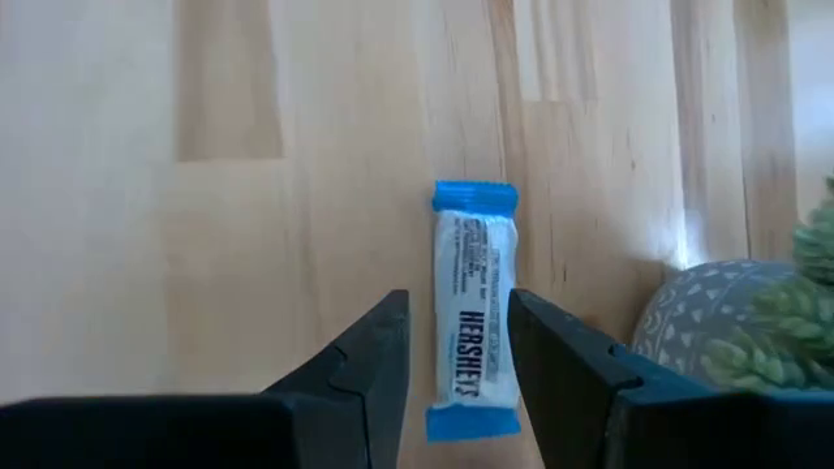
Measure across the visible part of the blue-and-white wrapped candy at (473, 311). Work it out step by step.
Physical size ≈ 9.0 cm
Edges: (473, 181), (473, 439)
Apparent size = 439 − 181 = 258 px
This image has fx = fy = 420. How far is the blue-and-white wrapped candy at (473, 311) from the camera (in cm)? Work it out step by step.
Distance from the camera = focal length × physical size ÷ apparent size = 420 × 9.0 ÷ 258 = 14.7 cm
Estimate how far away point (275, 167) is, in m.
0.140
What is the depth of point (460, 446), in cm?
16.3
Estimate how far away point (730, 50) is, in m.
0.214
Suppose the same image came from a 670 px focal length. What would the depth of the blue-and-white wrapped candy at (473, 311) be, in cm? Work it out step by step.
Distance from the camera = focal length × physical size ÷ apparent size = 670 × 9.0 ÷ 258 = 23.4 cm
